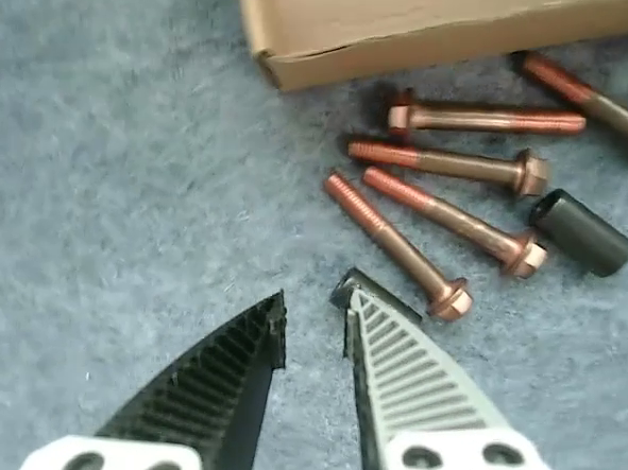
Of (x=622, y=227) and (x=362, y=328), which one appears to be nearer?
(x=362, y=328)

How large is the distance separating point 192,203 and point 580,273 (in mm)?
162

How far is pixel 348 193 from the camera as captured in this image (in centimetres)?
19.2

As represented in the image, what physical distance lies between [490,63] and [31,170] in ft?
0.647

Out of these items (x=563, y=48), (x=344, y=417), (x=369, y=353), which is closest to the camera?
(x=369, y=353)

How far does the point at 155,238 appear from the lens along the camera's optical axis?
8.14 inches

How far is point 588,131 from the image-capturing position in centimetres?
19.0

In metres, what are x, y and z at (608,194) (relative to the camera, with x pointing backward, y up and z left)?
(-0.191, 0.016, -0.116)

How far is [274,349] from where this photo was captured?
122 millimetres

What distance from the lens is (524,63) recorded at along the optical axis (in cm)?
18.7

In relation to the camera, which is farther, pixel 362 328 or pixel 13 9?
pixel 13 9

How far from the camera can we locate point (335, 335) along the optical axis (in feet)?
0.673

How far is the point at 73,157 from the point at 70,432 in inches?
4.93

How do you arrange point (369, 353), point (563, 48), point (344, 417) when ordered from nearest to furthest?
1. point (369, 353)
2. point (563, 48)
3. point (344, 417)

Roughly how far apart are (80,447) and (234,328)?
4.6 centimetres

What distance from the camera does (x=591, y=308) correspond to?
0.195 metres

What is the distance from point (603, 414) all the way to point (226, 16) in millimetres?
225

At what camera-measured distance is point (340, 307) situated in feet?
0.634

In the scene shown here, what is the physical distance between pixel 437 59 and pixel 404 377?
0.422ft

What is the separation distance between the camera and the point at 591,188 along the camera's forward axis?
0.192 m

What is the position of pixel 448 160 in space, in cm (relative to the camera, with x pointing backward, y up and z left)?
(-18.5, 2.9, -5.2)

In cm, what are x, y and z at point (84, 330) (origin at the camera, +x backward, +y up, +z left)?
(-21.3, -4.3, 10.3)
